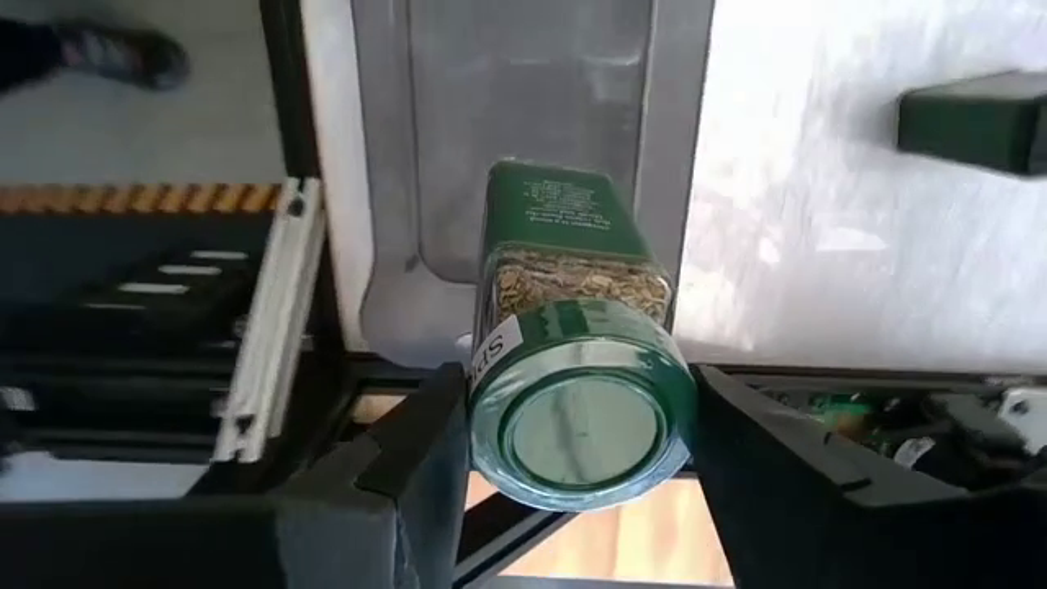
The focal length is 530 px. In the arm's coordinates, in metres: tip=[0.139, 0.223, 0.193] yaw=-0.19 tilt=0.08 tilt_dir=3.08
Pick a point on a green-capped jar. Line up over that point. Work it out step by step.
Green-capped jar: at (576, 393)
Spot straight below the gripper: (582, 388)
Error right in the picture ≈ -0.002 m
Error up in the picture ≈ 0.008 m
Picture right, in the arm's axes = (cos(yaw), sin(yaw)) = (cos(-0.19), sin(-0.19)) = (0.982, -0.189)
Picture up, in the arm's axes = (-sin(yaw), cos(yaw)) = (0.189, 0.982)
Move = error right · picture right + error up · picture up = -0.002 · (0.982, -0.189) + 0.008 · (0.189, 0.982) = (0.000, 0.008) m
Goal = tip + move = (0.139, 0.223) + (0.000, 0.008) = (0.139, 0.231) m
Distance to move = √(0.000² + 0.008²) = 0.008 m
Lined up before the move (within 0.02 m)? 0.008 < 0.02, so yes
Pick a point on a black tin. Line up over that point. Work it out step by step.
Black tin: at (982, 118)
Spot straight below the gripper: (582, 388)
Error right in the picture ≈ 0.164 m
Error up in the picture ≈ 0.048 m
Picture right, in the arm's axes = (cos(yaw), sin(yaw)) = (cos(-0.19), sin(-0.19)) = (0.982, -0.189)
Picture up, in the arm's axes = (-sin(yaw), cos(yaw)) = (0.189, 0.982)
Move = error right · picture right + error up · picture up = 0.164 · (0.982, -0.189) + 0.048 · (0.189, 0.982) = (0.170, 0.016) m
Goal = tip + move = (0.139, 0.223) + (0.170, 0.016) = (0.309, 0.239) m
Distance to move = √(0.170² + 0.016²) = 0.171 m
Lined up before the move (within 0.02 m)? 0.171 ≥ 0.02, so no
